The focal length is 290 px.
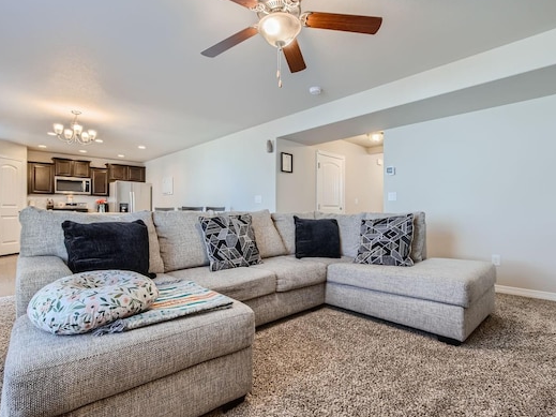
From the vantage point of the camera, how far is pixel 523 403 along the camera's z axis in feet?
4.38

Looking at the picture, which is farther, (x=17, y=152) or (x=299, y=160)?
(x=17, y=152)

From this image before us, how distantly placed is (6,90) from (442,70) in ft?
16.5

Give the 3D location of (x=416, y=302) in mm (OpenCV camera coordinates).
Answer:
(1007, 686, 2087)

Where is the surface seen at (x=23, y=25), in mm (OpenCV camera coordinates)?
(-2012, -1446, 2416)

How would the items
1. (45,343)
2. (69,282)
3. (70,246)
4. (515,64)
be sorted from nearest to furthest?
(45,343)
(69,282)
(70,246)
(515,64)

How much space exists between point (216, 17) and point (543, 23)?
2.56 metres

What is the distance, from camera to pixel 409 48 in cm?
269

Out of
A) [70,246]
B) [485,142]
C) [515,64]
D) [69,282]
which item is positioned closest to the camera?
[69,282]

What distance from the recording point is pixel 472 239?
3.47 metres

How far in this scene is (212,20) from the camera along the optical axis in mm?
2357

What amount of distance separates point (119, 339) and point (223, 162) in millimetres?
5118

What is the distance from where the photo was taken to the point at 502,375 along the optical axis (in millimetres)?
1566

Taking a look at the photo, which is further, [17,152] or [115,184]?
[115,184]

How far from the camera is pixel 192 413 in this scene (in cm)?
120

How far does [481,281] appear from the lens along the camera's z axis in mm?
2084

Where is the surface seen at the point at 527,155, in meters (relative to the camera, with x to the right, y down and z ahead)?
(2.70, -0.56, 3.10)

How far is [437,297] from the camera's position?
1975mm

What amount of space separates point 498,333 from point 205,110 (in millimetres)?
4272

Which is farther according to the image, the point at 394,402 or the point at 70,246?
the point at 70,246

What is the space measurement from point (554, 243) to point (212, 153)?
558cm

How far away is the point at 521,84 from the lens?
2.72m

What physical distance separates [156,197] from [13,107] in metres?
4.24
